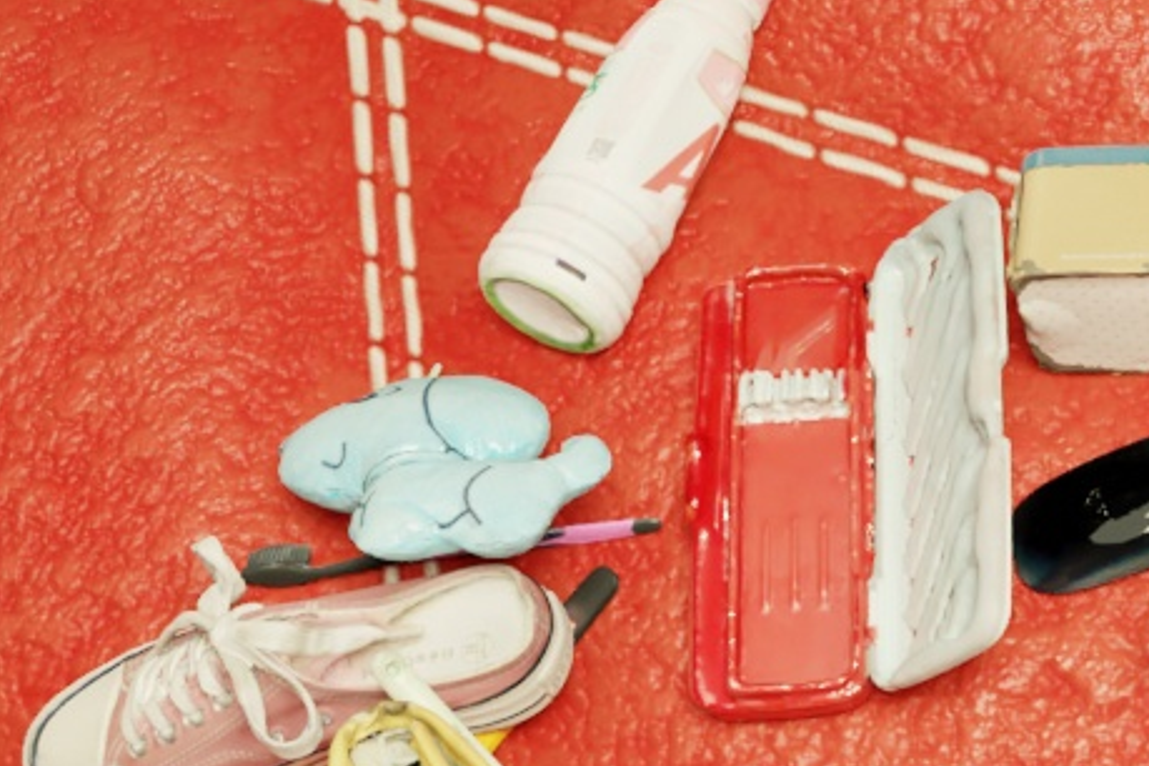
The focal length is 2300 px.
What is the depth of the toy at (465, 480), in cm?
94.9
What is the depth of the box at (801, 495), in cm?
91.9
